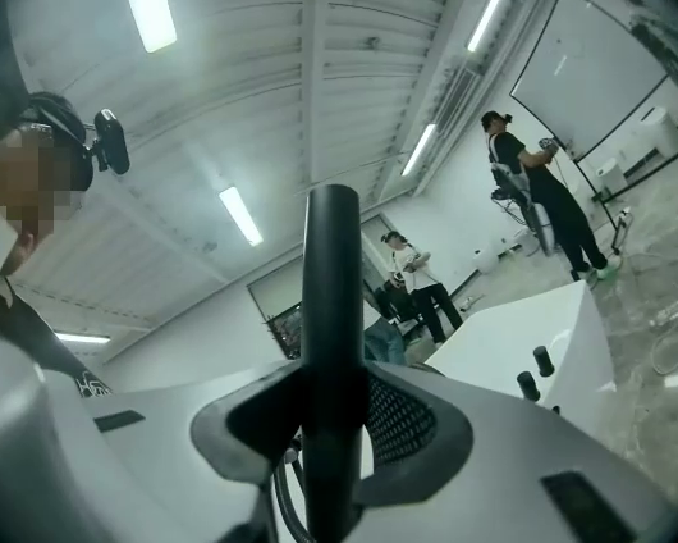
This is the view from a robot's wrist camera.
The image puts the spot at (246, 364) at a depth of 304 centimetres.
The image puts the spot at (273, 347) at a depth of 322 centimetres.
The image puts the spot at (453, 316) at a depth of 229 centimetres.
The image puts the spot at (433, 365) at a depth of 92 centimetres.
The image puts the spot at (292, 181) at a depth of 236 centimetres.
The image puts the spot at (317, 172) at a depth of 228 centimetres.
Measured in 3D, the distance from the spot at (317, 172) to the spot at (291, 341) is 279 centimetres.
